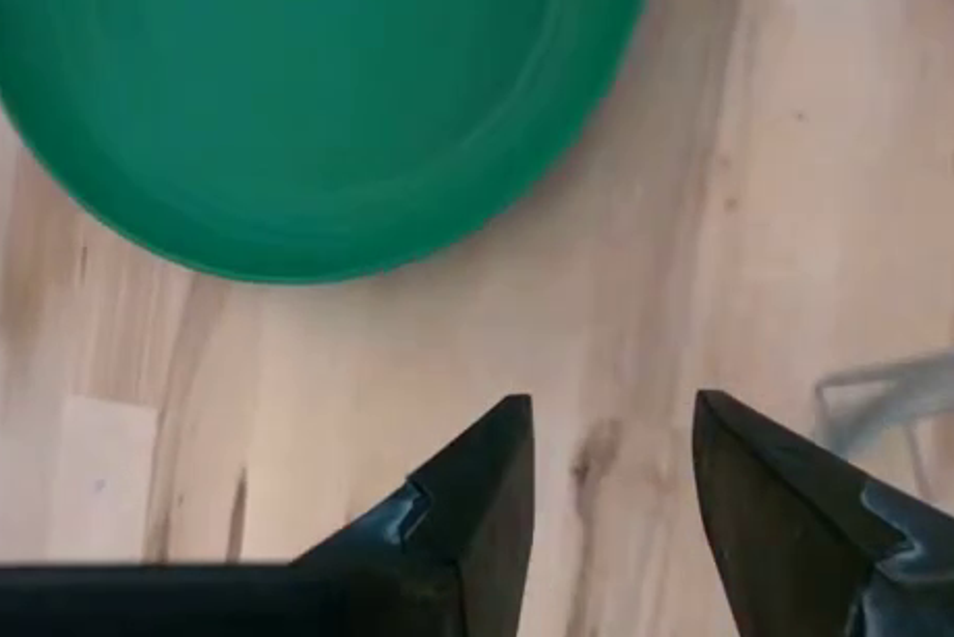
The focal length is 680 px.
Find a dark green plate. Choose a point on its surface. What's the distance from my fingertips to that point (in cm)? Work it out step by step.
Where the fingertips would meet: at (616, 437), depth ~ 10.9 cm
Dark green plate: at (293, 106), depth ~ 26.4 cm
Ahead = object depth - fingertip depth = 26.4 - 10.9 = 15.5 cm
Right of the fingertips ~ -11.1 cm
Down from the fingertips ~ -10.3 cm
Straight-line distance = sqrt(ahead**2 + right**2 + down**2) = sqrt(15.5**2 + (-11.1)**2 + (-10.3)**2) = 21.7 cm
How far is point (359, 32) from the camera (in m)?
0.26
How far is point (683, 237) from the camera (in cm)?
25.7
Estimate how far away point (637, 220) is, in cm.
25.9
